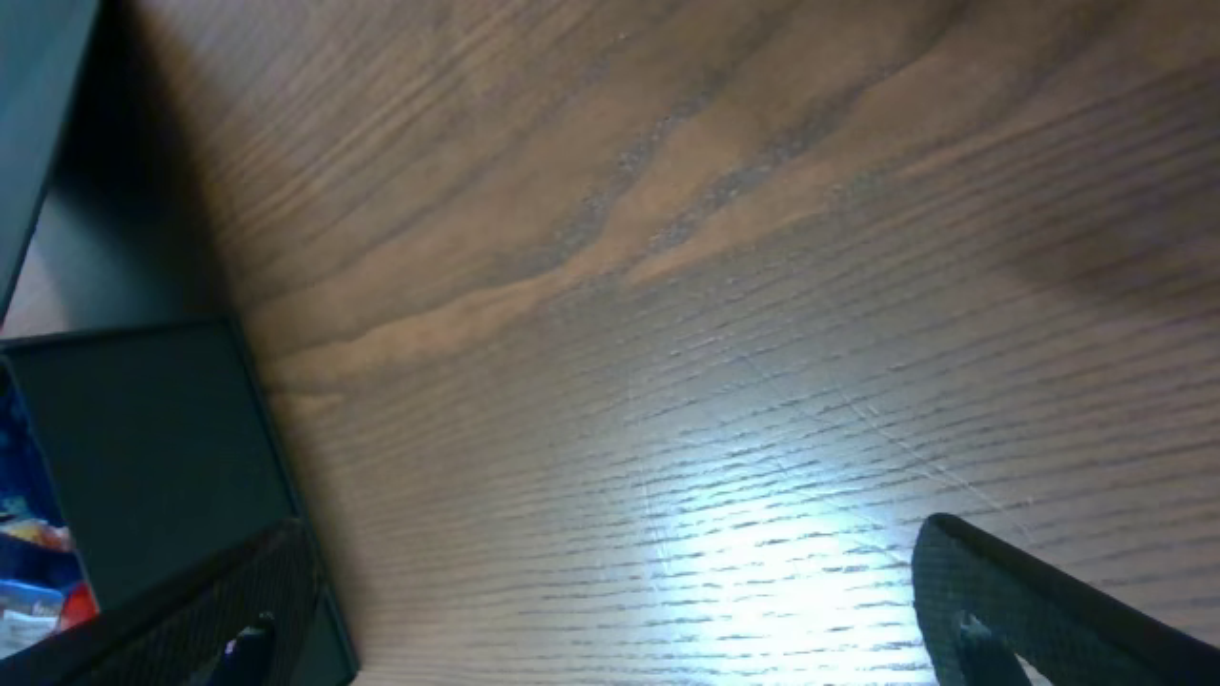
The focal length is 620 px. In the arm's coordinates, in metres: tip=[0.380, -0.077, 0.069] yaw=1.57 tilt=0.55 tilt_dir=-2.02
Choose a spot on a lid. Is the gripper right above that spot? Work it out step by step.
Lid: pixel (31, 40)
Spot straight below the gripper: (755, 417)
Gap right in the image ≈ -0.384 m
Gap up in the image ≈ 0.141 m
Image right, in the arm's axes = (cos(yaw), sin(yaw)) = (cos(1.57), sin(1.57)) = (0.001, 1.000)
Image up, in the arm's axes = (-sin(yaw), cos(yaw)) = (-1.000, 0.001)
Move = gap right × image right + gap up × image up = -0.384 × (0.001, 1.000) + 0.141 × (-1.000, 0.001) = (-0.141, -0.384) m
Target = tip + move = (0.380, -0.077) + (-0.141, -0.384) = (0.239, -0.461) m
Distance to move = √((-0.141)² + (-0.384)²) = 0.409 m
Lined up (within 0.02 m)? 0.409 ≥ 0.02, so no
